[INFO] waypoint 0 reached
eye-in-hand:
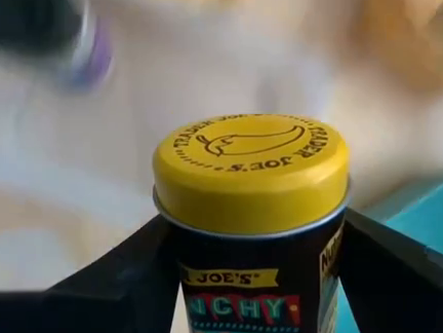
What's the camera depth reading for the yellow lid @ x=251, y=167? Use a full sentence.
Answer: Seen from the camera, the yellow lid @ x=251, y=167 lies at a depth of 7.5 cm.
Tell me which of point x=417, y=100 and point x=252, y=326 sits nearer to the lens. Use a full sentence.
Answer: In the comparison between point x=417, y=100 and point x=252, y=326, the closer to the camera is point x=252, y=326.
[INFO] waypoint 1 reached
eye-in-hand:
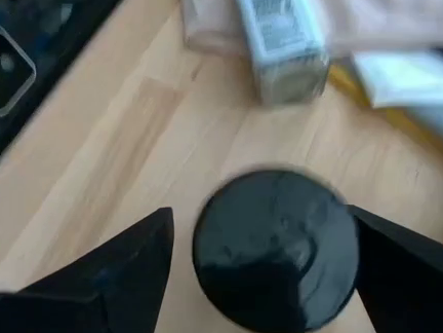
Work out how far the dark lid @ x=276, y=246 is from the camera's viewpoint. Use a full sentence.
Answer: The camera's distance to the dark lid @ x=276, y=246 comes out to 8.4 cm.
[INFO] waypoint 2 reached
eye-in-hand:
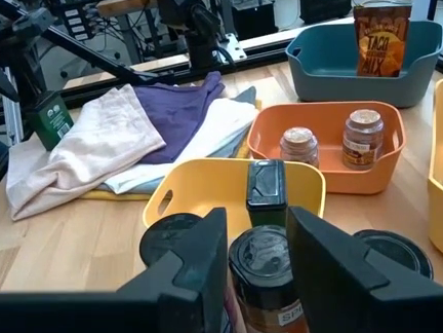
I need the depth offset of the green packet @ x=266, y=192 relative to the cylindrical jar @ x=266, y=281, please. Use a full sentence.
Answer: Behind the cylindrical jar @ x=266, y=281, at a greater camera distance, sits the green packet @ x=266, y=192, by 8.6 cm.
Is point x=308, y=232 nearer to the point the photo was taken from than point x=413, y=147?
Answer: yes
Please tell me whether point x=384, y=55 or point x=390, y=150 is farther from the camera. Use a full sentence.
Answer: Of point x=384, y=55 and point x=390, y=150, the one farther from the camera is point x=384, y=55.
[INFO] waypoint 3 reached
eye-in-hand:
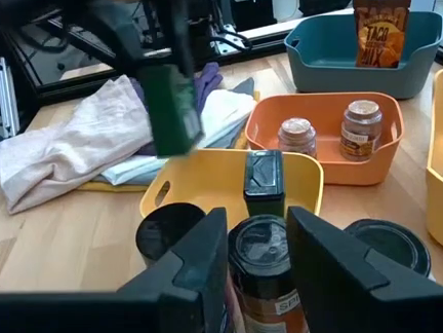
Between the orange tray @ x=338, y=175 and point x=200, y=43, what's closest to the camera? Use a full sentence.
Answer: Comparing how far the orange tray @ x=338, y=175 and point x=200, y=43 are from the camera, the nearer is the orange tray @ x=338, y=175.
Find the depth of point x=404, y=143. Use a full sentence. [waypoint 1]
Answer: Along the camera's viewing axis, point x=404, y=143 is 21.7 cm out.
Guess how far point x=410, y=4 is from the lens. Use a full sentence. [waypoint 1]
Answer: Point x=410, y=4 appears at a camera distance of 23.1 cm.
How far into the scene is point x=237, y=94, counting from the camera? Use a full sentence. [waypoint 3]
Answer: The picture puts point x=237, y=94 at a depth of 50.0 cm.
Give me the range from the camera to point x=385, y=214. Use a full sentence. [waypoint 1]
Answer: The range from the camera to point x=385, y=214 is 20.0 cm.
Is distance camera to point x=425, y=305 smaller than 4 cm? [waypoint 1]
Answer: no
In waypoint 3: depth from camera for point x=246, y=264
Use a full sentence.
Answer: Looking through the camera, point x=246, y=264 is about 17.7 cm away.
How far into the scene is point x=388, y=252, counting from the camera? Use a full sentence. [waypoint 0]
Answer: The camera sees point x=388, y=252 at a depth of 7.3 cm.
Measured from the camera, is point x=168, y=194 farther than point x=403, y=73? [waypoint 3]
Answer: no
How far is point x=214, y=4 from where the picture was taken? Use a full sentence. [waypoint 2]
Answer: Point x=214, y=4 sits 208.8 cm from the camera.
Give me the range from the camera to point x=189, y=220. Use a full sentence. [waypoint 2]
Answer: The camera sees point x=189, y=220 at a depth of 21.0 cm.
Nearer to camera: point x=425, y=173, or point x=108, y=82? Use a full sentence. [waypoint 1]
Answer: In the depth comparison of point x=425, y=173 and point x=108, y=82, the closer one is point x=425, y=173.
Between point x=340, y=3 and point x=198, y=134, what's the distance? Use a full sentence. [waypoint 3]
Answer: Taking depth into account, point x=340, y=3 and point x=198, y=134 are 378.4 cm apart.
